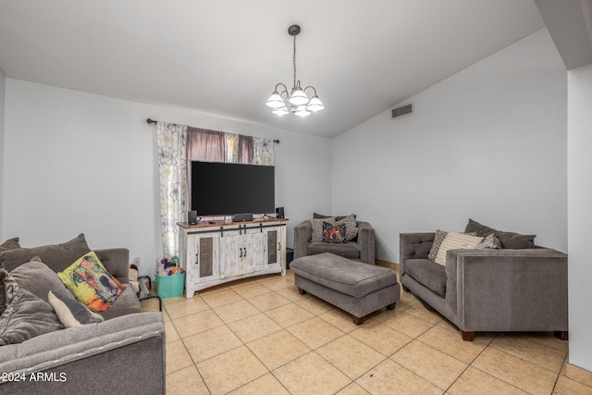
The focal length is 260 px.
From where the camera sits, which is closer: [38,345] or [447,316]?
[38,345]

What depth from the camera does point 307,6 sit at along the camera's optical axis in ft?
6.83

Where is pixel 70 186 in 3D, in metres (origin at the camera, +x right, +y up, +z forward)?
(-2.49, 0.12, 2.82)

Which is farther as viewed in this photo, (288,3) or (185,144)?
(185,144)

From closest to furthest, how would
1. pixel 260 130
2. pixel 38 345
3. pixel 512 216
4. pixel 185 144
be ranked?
pixel 38 345
pixel 512 216
pixel 185 144
pixel 260 130

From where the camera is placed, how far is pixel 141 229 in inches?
127

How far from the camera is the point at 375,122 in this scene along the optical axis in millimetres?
4352

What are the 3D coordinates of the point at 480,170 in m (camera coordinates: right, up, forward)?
(2.23, 0.32, 3.08)

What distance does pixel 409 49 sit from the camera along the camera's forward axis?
2.72 m

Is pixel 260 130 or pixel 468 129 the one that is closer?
pixel 468 129

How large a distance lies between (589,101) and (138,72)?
369cm

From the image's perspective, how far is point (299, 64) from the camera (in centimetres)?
280

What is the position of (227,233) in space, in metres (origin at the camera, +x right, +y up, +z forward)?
(-0.90, -0.47, 3.32)

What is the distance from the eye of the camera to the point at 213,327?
7.70 ft

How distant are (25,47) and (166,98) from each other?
1.22 metres

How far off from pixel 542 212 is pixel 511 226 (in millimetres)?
309

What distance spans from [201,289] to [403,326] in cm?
229

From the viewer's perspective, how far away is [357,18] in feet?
7.42

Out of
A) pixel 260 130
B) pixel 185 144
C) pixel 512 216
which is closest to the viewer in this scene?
pixel 512 216

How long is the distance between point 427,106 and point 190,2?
3.17 m

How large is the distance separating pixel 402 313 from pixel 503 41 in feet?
10.1

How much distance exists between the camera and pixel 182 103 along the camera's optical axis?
331 centimetres

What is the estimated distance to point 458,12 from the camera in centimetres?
229
